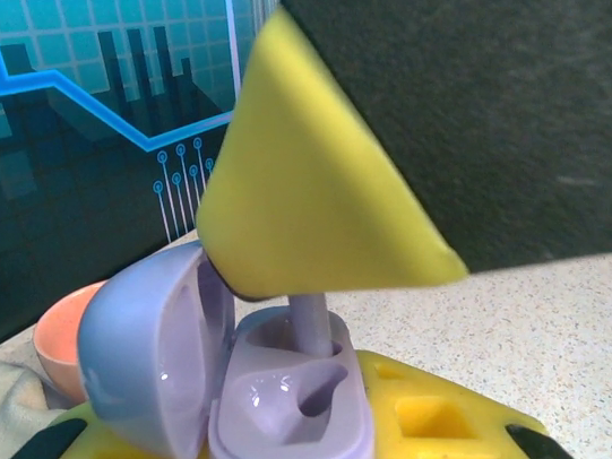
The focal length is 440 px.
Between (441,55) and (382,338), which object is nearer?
(441,55)

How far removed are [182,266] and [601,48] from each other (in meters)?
0.05

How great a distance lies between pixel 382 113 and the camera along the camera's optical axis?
44 mm

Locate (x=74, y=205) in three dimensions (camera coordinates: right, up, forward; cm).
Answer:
(-27.7, 2.9, 51.3)

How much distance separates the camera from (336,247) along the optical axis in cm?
5.1

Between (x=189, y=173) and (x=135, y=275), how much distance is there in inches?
25.12

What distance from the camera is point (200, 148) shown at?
679 millimetres

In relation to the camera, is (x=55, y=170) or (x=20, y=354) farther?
(x=55, y=170)

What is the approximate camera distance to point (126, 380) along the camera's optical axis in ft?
0.16

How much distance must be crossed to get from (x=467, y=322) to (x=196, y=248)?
443 mm

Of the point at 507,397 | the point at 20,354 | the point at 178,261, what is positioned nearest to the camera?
the point at 178,261

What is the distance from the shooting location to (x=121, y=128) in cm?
54.8

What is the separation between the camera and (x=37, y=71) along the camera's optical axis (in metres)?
0.45

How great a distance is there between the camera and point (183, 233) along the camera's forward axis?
26.90 inches

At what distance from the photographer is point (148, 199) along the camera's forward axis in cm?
61.0

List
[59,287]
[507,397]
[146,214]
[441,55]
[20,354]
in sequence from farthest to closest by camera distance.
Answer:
1. [146,214]
2. [59,287]
3. [20,354]
4. [507,397]
5. [441,55]

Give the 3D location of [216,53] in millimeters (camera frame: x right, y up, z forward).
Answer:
(-139, 273, 668)

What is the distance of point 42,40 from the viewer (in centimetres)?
44.3

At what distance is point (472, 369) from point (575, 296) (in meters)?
0.18

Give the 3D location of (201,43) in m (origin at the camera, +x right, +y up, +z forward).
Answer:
(-0.155, 0.277, 0.638)

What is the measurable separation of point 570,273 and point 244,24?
596 millimetres

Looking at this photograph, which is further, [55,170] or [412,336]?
[55,170]

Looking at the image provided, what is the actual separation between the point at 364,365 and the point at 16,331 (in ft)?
1.74
